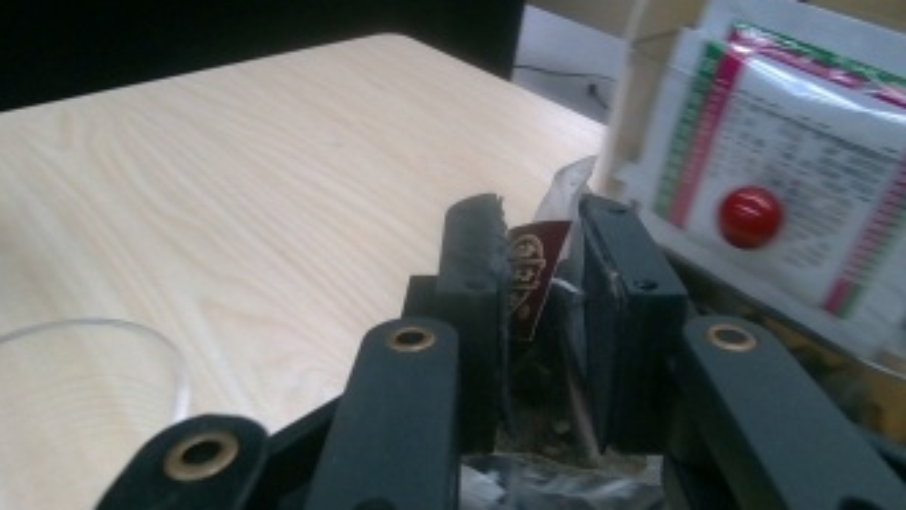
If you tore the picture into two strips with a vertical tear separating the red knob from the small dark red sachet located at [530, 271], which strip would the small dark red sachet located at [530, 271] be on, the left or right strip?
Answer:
Left
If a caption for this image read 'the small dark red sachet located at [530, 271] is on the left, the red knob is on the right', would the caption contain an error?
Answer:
No
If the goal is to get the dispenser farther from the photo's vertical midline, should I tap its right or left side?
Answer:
Left
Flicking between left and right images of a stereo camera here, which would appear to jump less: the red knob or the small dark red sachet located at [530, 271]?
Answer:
The red knob
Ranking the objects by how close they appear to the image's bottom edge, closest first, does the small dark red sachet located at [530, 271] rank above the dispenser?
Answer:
Yes
